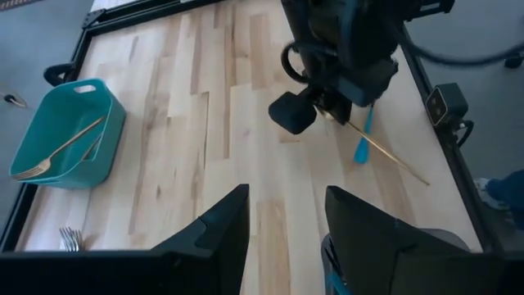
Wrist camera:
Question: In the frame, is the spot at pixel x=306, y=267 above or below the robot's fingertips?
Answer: below

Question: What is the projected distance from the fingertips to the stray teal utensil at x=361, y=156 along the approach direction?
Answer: 10.6 inches

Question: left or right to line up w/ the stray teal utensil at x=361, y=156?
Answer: right

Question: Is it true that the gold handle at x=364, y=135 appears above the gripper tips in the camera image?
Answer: yes

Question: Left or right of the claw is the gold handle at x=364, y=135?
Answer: right

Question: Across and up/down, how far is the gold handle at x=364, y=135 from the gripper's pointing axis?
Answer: 5.6 inches to the right, then 2.4 inches down

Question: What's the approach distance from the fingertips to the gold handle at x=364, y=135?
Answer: 11.6 inches

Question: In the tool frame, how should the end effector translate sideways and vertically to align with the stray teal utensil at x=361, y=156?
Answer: 5.2 inches to the right, then 3.4 inches down

